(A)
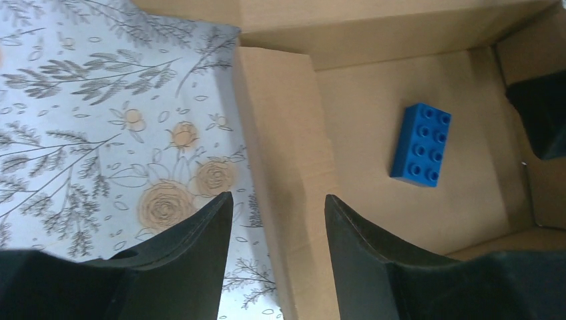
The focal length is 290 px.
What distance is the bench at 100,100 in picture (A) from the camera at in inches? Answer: 8.1 in
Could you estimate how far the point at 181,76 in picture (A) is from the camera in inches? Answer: 8.6 in
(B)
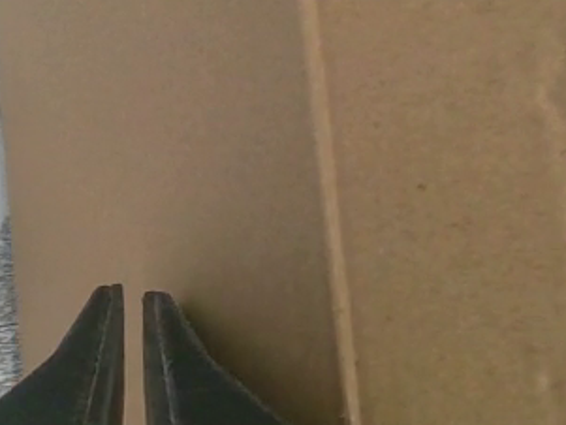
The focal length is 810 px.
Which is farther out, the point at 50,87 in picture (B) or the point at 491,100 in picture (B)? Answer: The point at 50,87 in picture (B)
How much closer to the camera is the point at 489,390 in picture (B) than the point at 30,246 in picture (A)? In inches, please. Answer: 2.4 in
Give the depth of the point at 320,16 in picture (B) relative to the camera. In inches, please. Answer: 4.6 in
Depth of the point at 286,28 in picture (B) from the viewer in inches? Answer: 4.7 in
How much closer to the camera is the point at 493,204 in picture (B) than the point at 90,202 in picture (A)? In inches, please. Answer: 2.7 in
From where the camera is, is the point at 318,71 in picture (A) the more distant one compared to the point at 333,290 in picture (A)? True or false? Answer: True
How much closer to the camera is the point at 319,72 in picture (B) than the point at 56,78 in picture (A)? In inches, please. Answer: 3.2 in
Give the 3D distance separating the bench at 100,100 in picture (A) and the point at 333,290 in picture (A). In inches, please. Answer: 8.1 in
